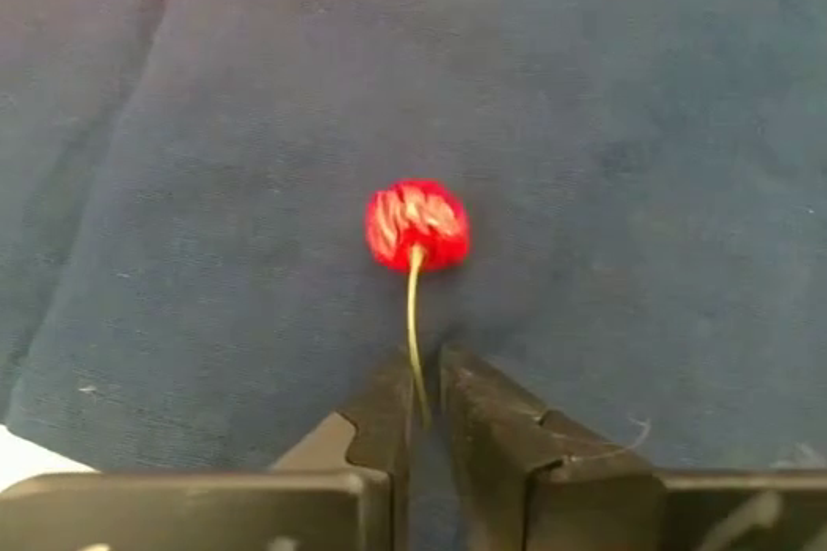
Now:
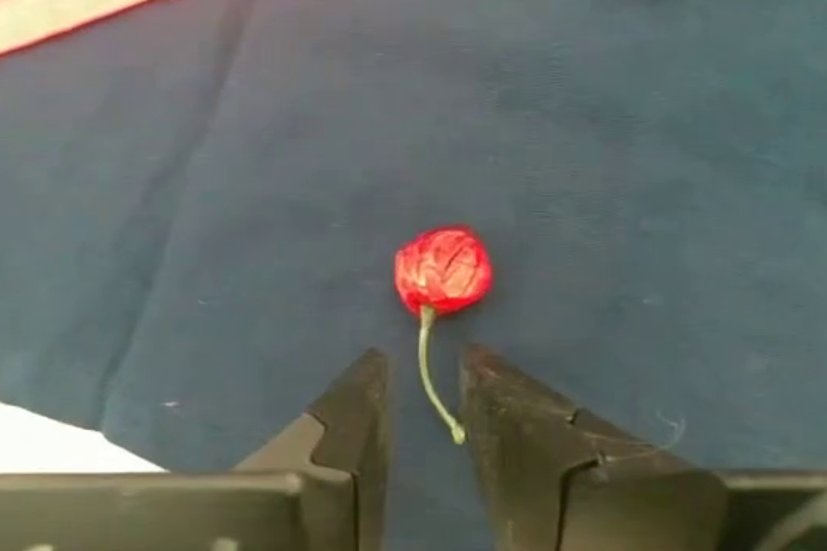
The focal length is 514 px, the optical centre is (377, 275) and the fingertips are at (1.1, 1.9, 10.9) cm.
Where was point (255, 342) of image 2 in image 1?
[186, 318]
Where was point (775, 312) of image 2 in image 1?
[721, 279]
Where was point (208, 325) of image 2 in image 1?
[132, 301]
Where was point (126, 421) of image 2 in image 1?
[35, 411]
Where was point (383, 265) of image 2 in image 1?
[325, 231]
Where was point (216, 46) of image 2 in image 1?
[137, 8]
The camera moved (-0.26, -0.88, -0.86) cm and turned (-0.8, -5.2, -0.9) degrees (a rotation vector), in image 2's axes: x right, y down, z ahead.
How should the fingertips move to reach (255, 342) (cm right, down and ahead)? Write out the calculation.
Match in image 1: (186, 318)
Lens distortion: small
With the camera's turn undone = (186, 318) rotated by (0.8, 5.2, 0.9) degrees = (237, 307)
Disparity in y = 307 - 342 = -35 px
Pixels from centre = 307 - 275 = 32 px
Depth = (focal length * move down - pixels from centre * move ahead) / disparity = (514 * (-0.88) - 32 * (-0.86)) / (-35) = (-452.32 - (-27.52)) / (-35) = -424.8 / (-35) = 12.1 cm
Right of the camera = (x - centre x) * depth / focal length = (255 - 377) * 12.1 / 514 = -2.9 cm
Down from the camera = (y - centre y) * depth / focal length = (342 - 275) * 12.1 / 514 = 1.6 cm
Offset = (right, down, depth) - fingertips = (-2.9, 1.6, 12.1) - (1.1, 1.9, 10.9) = (-4.0, -0.3, 1.2) cm
Would closing now pinch that exact spot? maybe
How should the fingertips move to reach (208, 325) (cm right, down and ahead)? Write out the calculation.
Match in image 1: (132, 301)
Lens distortion: small
With the camera's turn undone = (132, 301) rotated by (0.8, 5.2, 0.9) degrees = (187, 290)
Disparity in y = 290 - 325 = -35 px
Pixels from centre = 290 - 275 = 15 px
Depth = (focal length * move down - pixels from centre * move ahead) / disparity = (514 * (-0.88) - 15 * (-0.86)) / (-35) = (-452.32 - (-12.9)) / (-35) = -439.42 / (-35) = 12.6 cm
Right of the camera = (x - centre x) * depth / focal length = (208 - 377) * 12.6 / 514 = -4.1 cm
Down from the camera = (y - centre y) * depth / focal length = (325 - 275) * 12.6 / 514 = 1.2 cm
Offset = (right, down, depth) - fingertips = (-4.1, 1.2, 12.6) - (1.1, 1.9, 10.9) = (-5.2, -0.7, 1.7) cm
Would closing now pinch that exact spot? no
